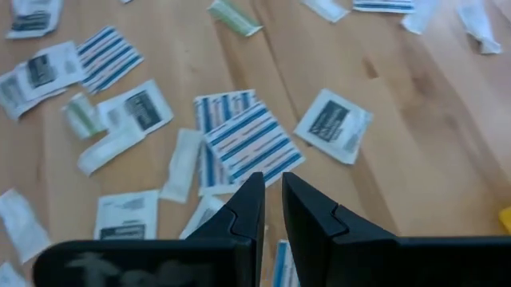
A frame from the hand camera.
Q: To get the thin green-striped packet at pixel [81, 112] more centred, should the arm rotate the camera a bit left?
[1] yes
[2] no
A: 1
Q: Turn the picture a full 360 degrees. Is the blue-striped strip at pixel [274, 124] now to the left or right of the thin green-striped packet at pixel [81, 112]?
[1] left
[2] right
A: 2
